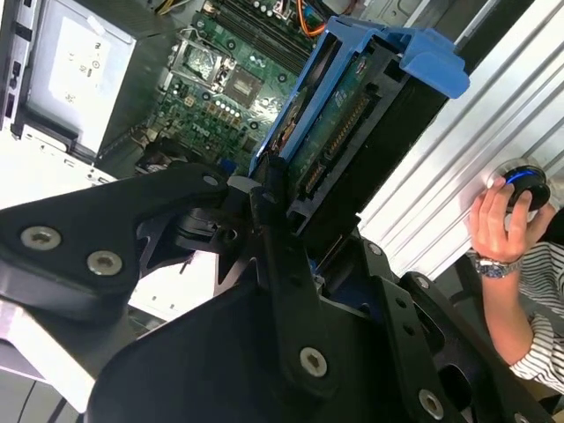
whether the bare circuit board at pixel (348, 119) is farther from the viewer than point (77, 46)
Answer: nope
The connector at pixel (337, 152) is how far from the camera in inches?
Answer: About 4.5 in.
Check whether the distance from the camera to point (358, 256) is below 2 in.
Answer: nope
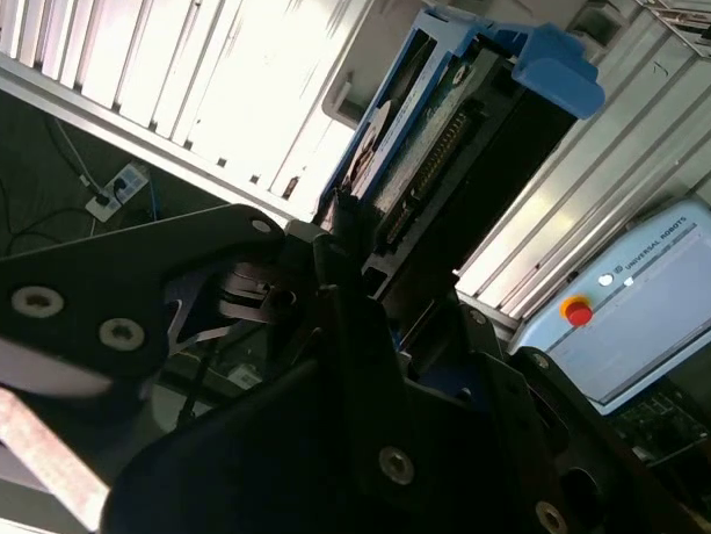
whether the disk at pixel (443, 139) is farther from the viewer than point (291, 49)
Answer: nope
Point (208, 384) is how far from the camera in inches?
Answer: About 73.4 in.
Check whether the distance from the camera to point (329, 521) is below 4 in.
Answer: yep
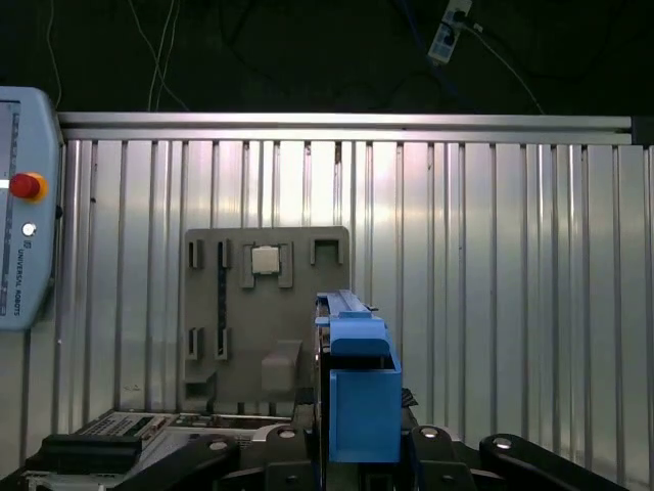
The grey holder at pixel (235, 338) is how far from the camera in inches?
Answer: About 20.0 in.
Check whether the distance from the camera to point (186, 198) is below 9 in.
Answer: nope
